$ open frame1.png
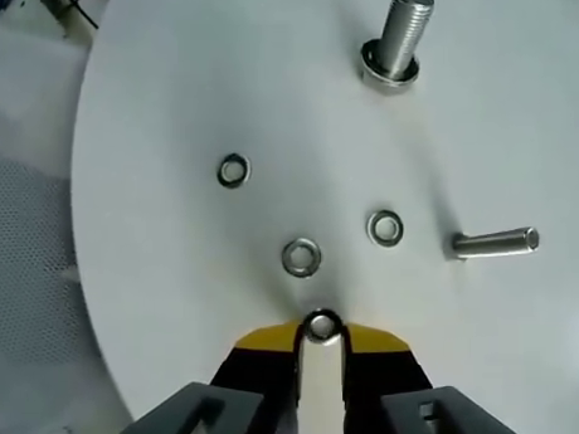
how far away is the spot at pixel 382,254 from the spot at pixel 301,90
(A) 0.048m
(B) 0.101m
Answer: (B) 0.101m
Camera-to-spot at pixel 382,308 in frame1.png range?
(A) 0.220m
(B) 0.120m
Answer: (B) 0.120m
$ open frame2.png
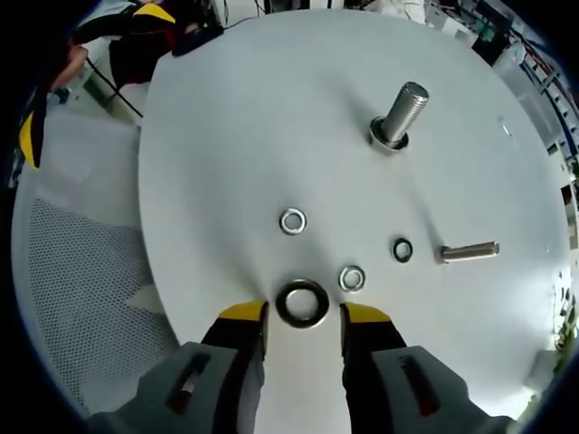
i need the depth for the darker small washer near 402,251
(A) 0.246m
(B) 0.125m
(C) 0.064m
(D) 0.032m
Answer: (B) 0.125m
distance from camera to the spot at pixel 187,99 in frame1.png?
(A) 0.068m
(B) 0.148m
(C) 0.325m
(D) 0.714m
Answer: (B) 0.148m
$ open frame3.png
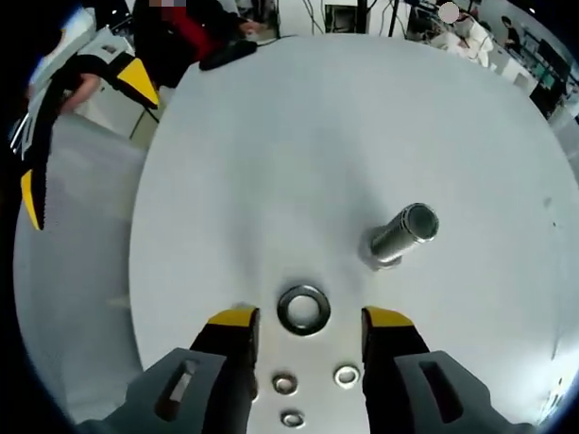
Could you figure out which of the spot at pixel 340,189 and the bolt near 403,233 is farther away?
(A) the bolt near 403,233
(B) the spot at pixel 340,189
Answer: (B) the spot at pixel 340,189
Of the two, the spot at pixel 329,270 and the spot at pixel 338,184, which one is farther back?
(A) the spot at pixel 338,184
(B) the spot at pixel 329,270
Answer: (A) the spot at pixel 338,184
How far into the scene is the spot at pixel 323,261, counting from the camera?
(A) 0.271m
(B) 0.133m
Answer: (B) 0.133m
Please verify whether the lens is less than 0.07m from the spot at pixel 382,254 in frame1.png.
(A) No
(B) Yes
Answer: (A) No
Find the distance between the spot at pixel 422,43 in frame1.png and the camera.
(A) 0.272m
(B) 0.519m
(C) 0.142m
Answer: (C) 0.142m
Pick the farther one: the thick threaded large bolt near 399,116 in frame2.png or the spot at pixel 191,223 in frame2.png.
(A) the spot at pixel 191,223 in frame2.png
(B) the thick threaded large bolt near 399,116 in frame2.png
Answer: (A) the spot at pixel 191,223 in frame2.png
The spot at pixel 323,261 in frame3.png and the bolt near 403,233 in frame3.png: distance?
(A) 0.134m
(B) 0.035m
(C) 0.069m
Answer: (C) 0.069m
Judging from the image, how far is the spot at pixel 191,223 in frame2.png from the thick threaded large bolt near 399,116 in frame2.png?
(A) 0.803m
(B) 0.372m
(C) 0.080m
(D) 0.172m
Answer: (D) 0.172m
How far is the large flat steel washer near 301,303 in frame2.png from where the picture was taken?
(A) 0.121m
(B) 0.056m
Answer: (A) 0.121m
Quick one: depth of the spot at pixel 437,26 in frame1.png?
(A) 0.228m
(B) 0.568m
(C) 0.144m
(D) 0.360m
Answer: (C) 0.144m
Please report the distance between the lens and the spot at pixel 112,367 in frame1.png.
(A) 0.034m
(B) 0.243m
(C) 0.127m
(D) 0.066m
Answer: (C) 0.127m
